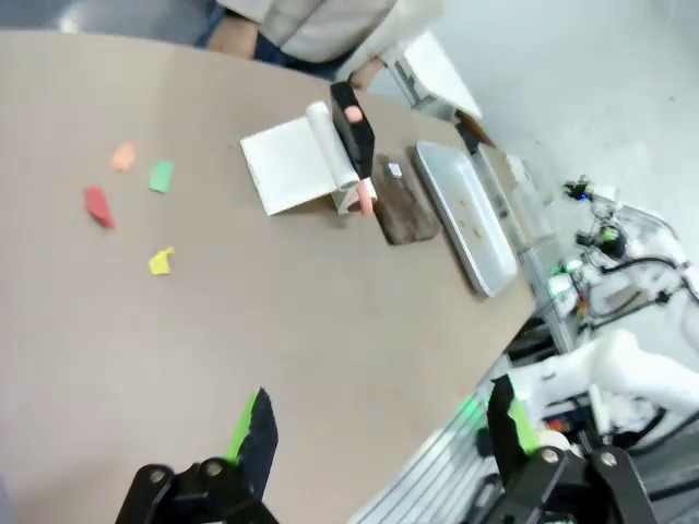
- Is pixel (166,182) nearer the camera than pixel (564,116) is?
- Yep.
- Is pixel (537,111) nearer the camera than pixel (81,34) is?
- Nope.
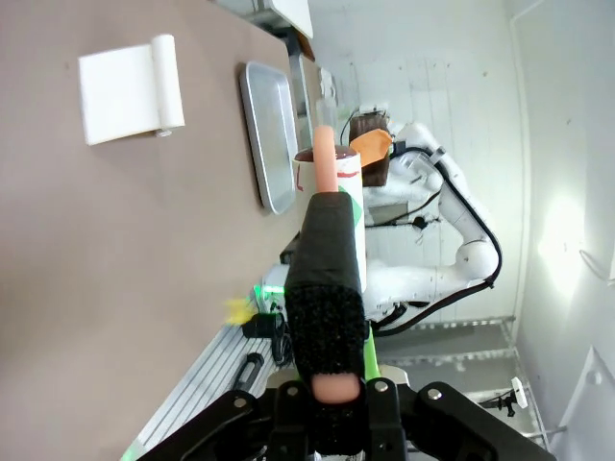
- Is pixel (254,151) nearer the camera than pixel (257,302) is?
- Yep.
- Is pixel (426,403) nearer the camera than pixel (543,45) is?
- Yep.
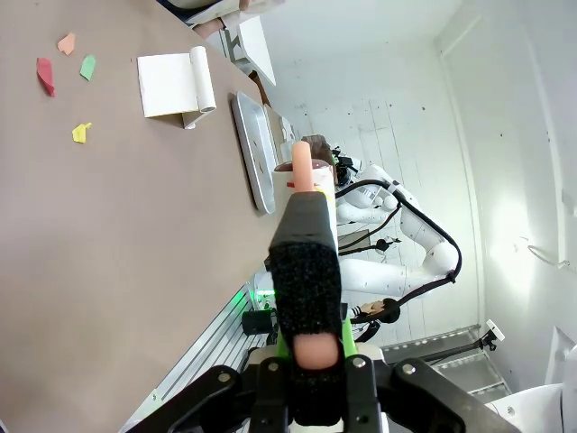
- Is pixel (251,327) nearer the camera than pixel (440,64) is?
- Yep.
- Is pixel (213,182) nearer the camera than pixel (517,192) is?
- Yep.
